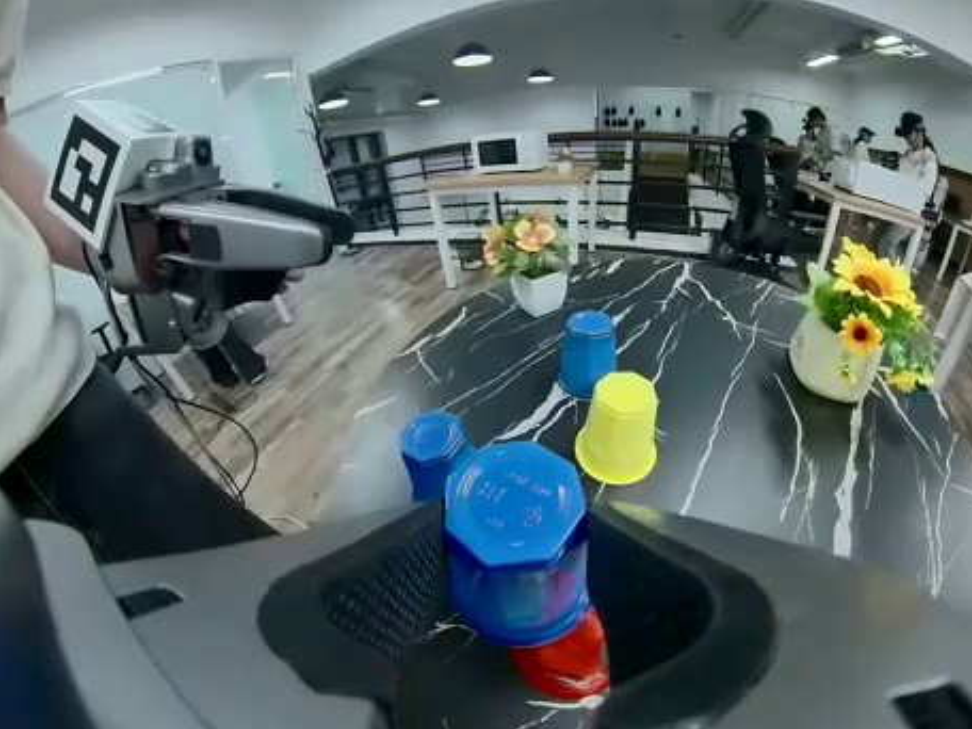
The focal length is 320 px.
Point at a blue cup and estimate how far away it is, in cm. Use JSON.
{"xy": [589, 333], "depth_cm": 31.4}
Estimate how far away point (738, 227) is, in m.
1.763
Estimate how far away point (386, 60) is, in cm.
362.0
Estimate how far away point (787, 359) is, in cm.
36.1
